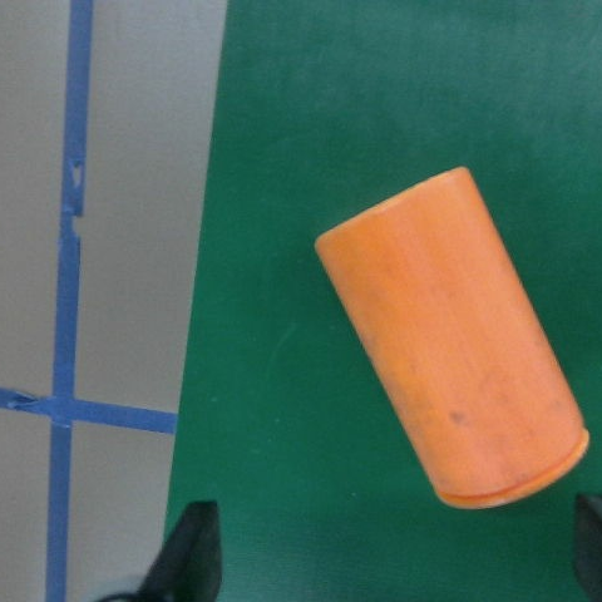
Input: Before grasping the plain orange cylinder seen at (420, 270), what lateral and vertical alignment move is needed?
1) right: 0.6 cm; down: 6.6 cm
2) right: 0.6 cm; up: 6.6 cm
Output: 2
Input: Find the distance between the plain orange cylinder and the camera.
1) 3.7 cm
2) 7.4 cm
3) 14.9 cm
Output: 3
